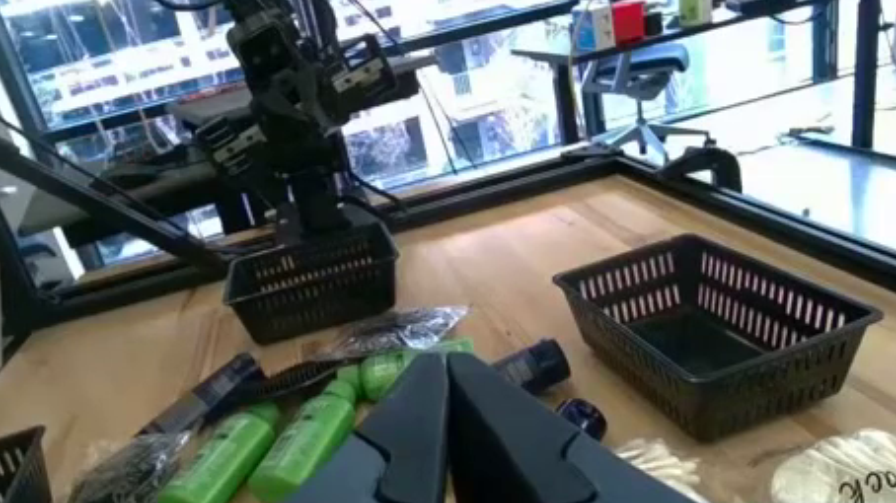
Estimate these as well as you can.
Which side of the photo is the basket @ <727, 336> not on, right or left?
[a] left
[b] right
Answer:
[a]
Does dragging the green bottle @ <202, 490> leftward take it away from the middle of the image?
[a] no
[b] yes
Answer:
[b]
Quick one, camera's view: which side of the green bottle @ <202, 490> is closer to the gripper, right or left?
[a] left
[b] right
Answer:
[b]
